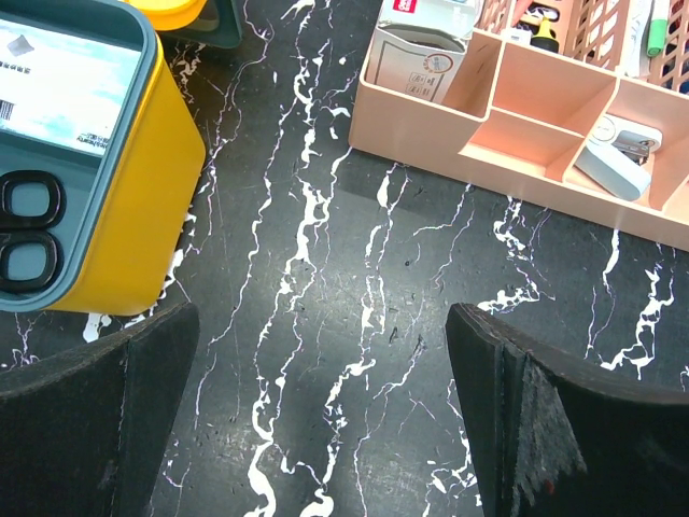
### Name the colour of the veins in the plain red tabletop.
White, but the tabletop is black

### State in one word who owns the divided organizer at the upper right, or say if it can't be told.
Unknown

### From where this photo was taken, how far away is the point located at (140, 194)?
23.3 cm

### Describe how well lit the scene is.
Brightly and fairly evenly lit

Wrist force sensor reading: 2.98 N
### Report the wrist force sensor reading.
2.98 N

